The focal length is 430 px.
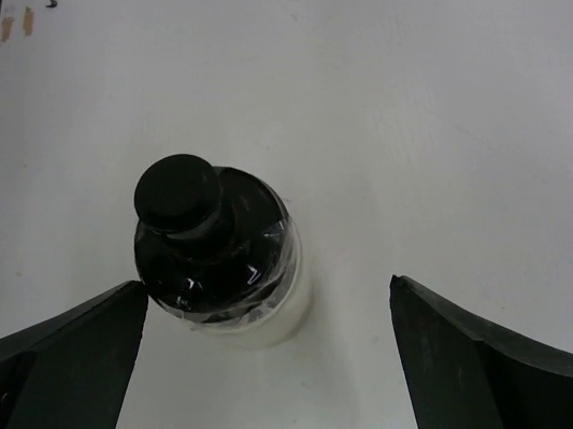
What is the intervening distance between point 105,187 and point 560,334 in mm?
282

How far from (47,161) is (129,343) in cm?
21.1

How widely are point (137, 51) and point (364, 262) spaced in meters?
0.23

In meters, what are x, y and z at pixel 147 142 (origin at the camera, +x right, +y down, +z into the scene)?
(-0.094, -0.049, 0.289)

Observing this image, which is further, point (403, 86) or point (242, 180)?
point (403, 86)

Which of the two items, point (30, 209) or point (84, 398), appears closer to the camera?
point (84, 398)

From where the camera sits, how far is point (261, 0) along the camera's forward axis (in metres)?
0.33

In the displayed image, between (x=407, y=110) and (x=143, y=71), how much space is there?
189mm

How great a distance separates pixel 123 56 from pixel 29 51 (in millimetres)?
79

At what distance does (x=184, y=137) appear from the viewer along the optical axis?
287 mm

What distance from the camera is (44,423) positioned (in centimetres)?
8.6

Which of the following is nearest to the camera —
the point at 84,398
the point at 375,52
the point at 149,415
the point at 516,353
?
the point at 516,353

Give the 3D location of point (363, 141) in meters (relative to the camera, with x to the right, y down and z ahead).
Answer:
(0.049, -0.046, 0.273)

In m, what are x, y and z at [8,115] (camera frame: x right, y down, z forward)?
(-0.204, -0.072, 0.310)

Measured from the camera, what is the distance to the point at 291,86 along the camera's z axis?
0.963ft

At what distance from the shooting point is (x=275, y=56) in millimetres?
304

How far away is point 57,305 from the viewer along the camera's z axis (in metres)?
0.25

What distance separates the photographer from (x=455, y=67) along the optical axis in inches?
11.28

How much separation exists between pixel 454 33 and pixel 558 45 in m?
0.07

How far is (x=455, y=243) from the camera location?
0.24m

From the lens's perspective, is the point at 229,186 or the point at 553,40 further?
the point at 553,40

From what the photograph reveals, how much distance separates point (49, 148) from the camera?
29.5 centimetres

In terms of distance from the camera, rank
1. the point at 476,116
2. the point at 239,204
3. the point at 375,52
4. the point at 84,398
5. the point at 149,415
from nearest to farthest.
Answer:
the point at 84,398 < the point at 239,204 < the point at 149,415 < the point at 476,116 < the point at 375,52
